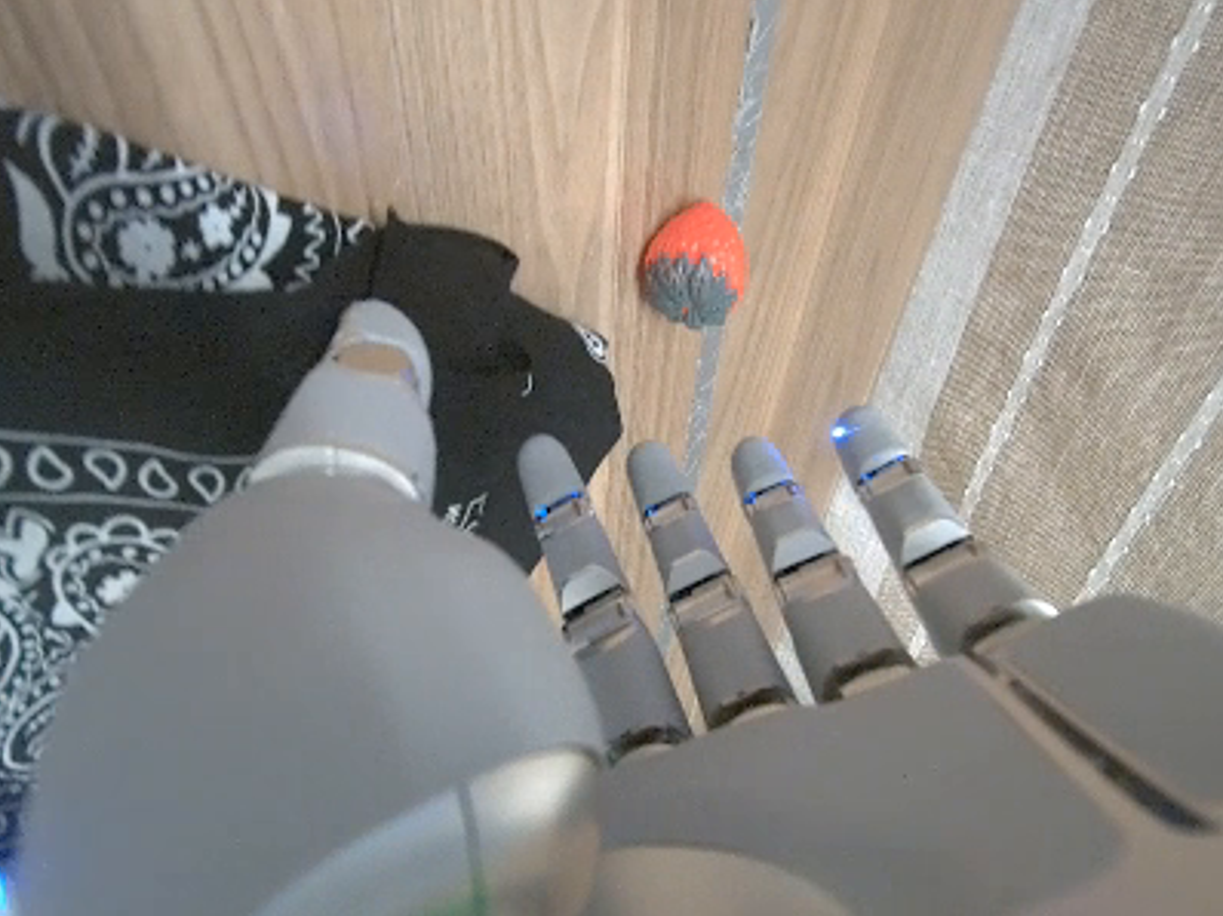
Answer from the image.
1. I'm curious how wide the sphere near (696, 262) is.
roughly 4.3 cm
